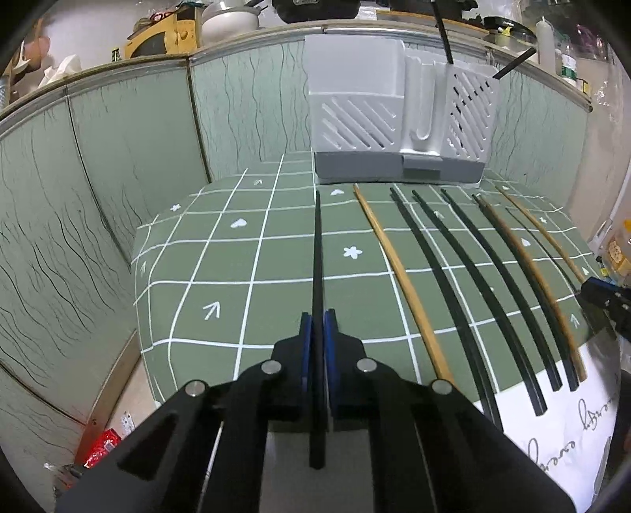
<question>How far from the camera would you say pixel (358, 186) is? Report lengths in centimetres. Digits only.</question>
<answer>27.0</answer>
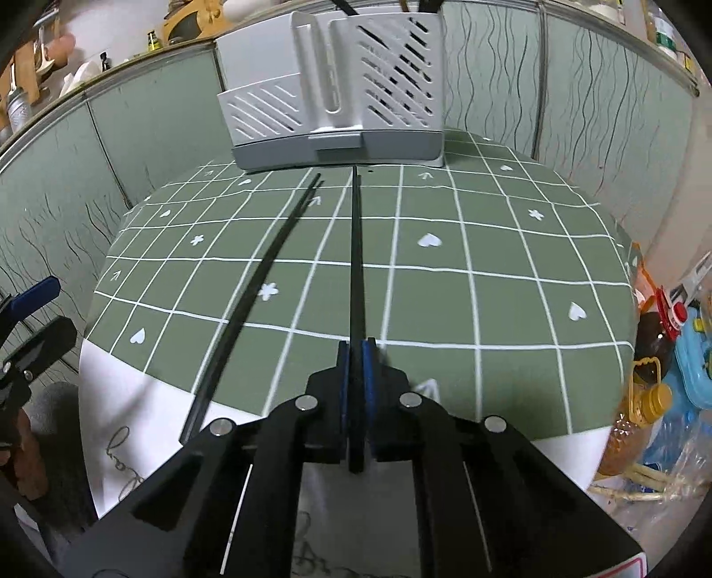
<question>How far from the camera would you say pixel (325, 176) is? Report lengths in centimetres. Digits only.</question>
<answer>25.9</answer>
